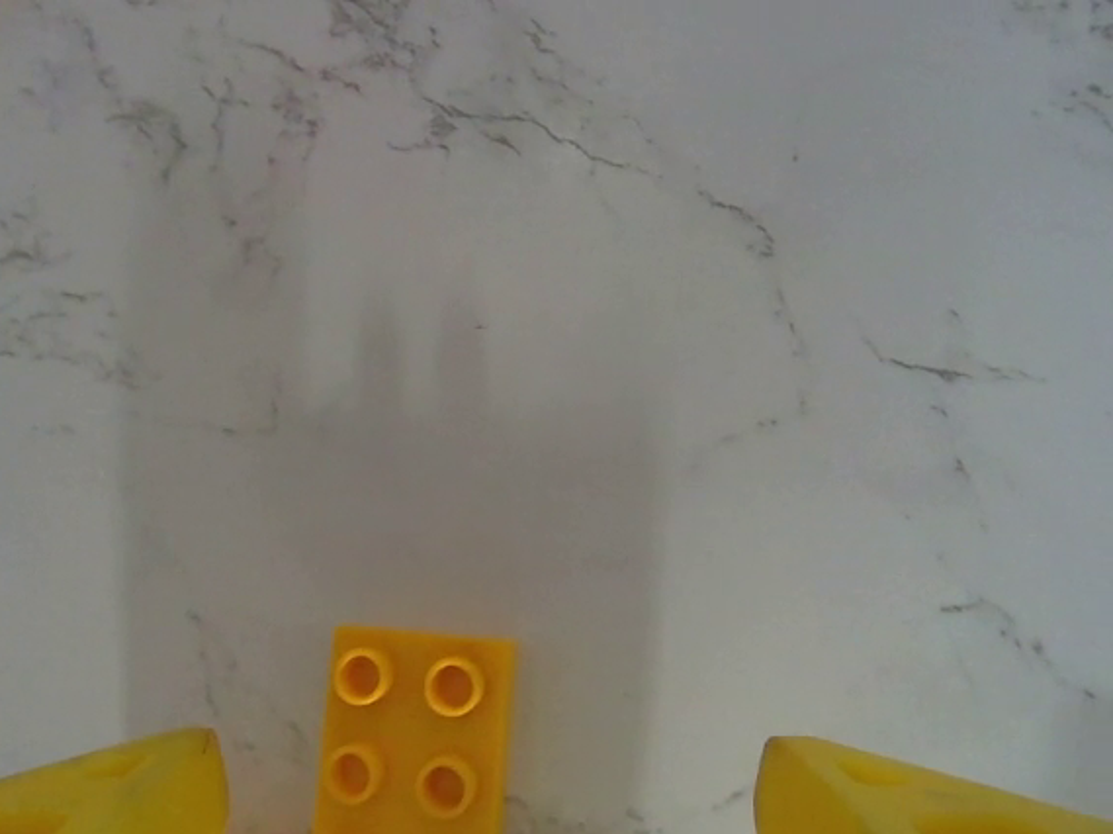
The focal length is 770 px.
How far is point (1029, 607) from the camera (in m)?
0.120
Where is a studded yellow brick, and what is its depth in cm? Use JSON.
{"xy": [400, 784], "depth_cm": 12.6}
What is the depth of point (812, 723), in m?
0.124
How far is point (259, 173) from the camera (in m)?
0.167
